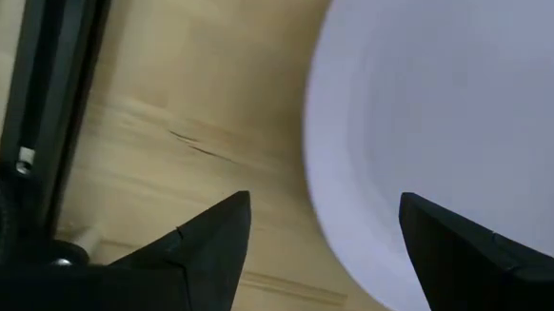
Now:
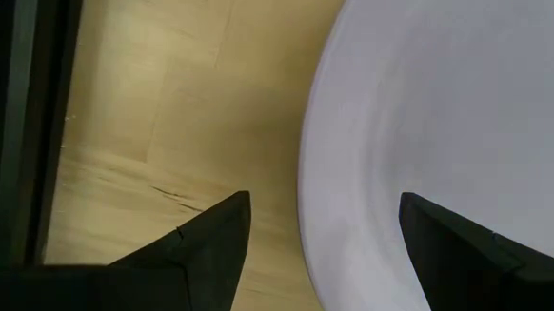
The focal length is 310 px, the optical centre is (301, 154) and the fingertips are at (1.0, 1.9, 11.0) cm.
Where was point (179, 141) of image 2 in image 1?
[194, 90]
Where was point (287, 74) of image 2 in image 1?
[289, 40]
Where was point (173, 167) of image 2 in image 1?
[188, 114]
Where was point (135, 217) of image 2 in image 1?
[150, 158]
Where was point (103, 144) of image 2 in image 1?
[127, 91]
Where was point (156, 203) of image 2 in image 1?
[170, 145]
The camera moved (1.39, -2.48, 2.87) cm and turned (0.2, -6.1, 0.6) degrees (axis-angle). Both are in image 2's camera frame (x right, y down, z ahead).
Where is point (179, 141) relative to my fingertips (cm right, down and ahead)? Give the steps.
In image 1: (194, 90)
Lens distortion: small
Without the rotation = (194, 90) rotated by (-0.2, 6.1, -0.6) degrees = (229, 94)
Shift in x = 229 - 179 = 50 px
Pixels from centre = 229 - 301 = -72 px
Depth = (focal length · move right - pixels from centre · move ahead) / shift = (310 · 1.39 - (-72) · 2.87) / 50 = (430.9 - (-206.64)) / 50 = 637.54 / 50 = 12.8 cm
Right of the camera = (x - centre x) · depth / focal length = (179 - 301) · 12.8 / 310 = -5.0 cm
Down from the camera = (y - centre y) · depth / focal length = (141 - 154) · 12.8 / 310 = -0.5 cm
Offset = (right, down, depth) - fingertips = (-5.0, -0.5, 12.8) - (1.0, 1.9, 11.0) = (-6.0, -2.4, 1.8) cm
Would the fingertips close on that exact spot? no
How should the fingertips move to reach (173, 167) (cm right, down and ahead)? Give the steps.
In image 1: (188, 114)
Lens distortion: small
Without the rotation = (188, 114) rotated by (-0.2, 6.1, -0.6) degrees = (224, 117)
Shift in x = 224 - 173 = 51 px
Pixels from centre = 224 - 301 = -77 px
Depth = (focal length · move right - pixels from centre · move ahead) / shift = (310 · 1.39 - (-77) · 2.87) / 51 = (430.9 - (-220.99)) / 51 = 651.89 / 51 = 12.8 cm
Right of the camera = (x - centre x) · depth / focal length = (173 - 301) · 12.8 / 310 = -5.3 cm
Down from the camera = (y - centre y) · depth / focal length = (167 - 154) · 12.8 / 310 = 0.5 cm
Offset = (right, down, depth) - fingertips = (-5.3, 0.5, 12.8) - (1.0, 1.9, 11.0) = (-6.3, -1.4, 1.8) cm
Would the fingertips close on that exact spot? no
